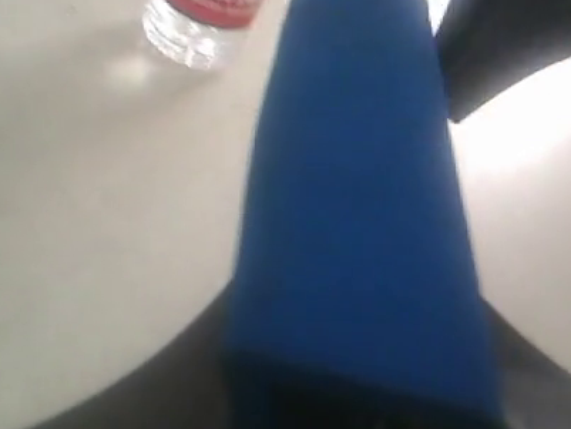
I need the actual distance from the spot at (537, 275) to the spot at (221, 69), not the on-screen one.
roughly 24 centimeters
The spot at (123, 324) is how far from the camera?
Depth: 32 centimeters.
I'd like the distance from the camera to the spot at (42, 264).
Its depth is about 32 centimeters.
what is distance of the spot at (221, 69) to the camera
The spot at (221, 69) sits about 45 centimeters away.
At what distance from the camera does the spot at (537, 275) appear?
45 centimeters or so.
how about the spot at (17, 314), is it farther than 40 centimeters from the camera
no
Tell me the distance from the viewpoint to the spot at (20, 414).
Roughly 28 centimeters.
